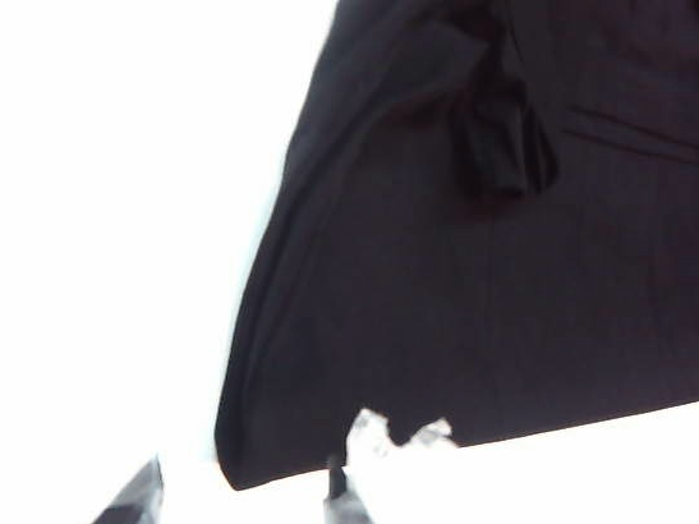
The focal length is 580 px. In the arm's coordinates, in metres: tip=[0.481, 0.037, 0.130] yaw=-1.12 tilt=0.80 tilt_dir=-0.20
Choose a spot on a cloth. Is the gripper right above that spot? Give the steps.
Cloth: pixel (476, 261)
Where the gripper would land: (106, 400)
Gap right in the image ≈ 0.150 m
Gap up in the image ≈ 0.050 m
Image right, in the arm's axes = (cos(yaw), sin(yaw)) = (cos(-1.12), sin(-1.12)) = (0.436, -0.900)
Image up, in the arm's axes = (-sin(yaw), cos(yaw)) = (0.900, 0.436)
Move = gap right * image right + gap up * image up = 0.150 * (0.436, -0.900) + 0.050 * (0.900, 0.436) = (0.110, -0.113) m
Target = tip + move = (0.481, 0.037) + (0.110, -0.113) = (0.591, -0.076) m
Length of the move = sqrt(0.110^2 + (-0.113)^2) = 0.158 m
Lined up (within 0.02 m)? 0.158 >= 0.02, so no
